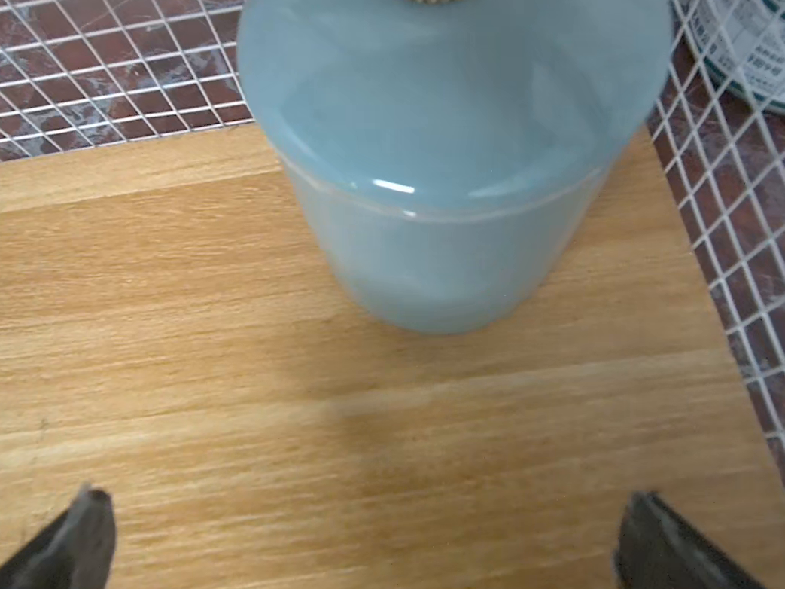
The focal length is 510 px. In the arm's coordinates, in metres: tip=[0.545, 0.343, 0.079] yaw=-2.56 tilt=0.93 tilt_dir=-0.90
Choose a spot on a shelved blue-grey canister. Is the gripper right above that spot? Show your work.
Shelved blue-grey canister: at (457, 19)
Spot straight below the gripper: (388, 508)
Error right in the picture ≈ 0.020 m
Error up in the picture ≈ 0.073 m
Picture right, in the arm's axes = (cos(yaw), sin(yaw)) = (cos(-2.56), sin(-2.56)) = (-0.836, -0.549)
Picture up, in the arm's axes = (-sin(yaw), cos(yaw)) = (0.549, -0.836)
Move = error right × picture right + error up × picture up = 0.020 × (-0.836, -0.549) + 0.073 × (0.549, -0.836) = (0.023, -0.072) m
New position = tip + move = (0.545, 0.343) + (0.023, -0.072) = (0.568, 0.271) m
Length of the move = √(0.023² + (-0.072)²) = 0.076 m
Lined up (within 0.02 m)? 0.076 ≥ 0.02, so no
